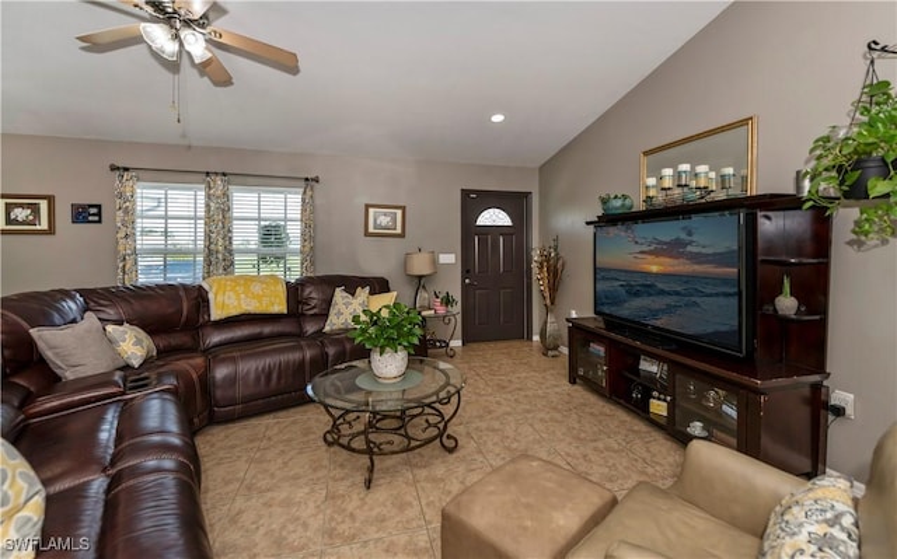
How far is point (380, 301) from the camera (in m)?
4.195
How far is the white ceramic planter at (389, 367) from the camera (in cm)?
247.7
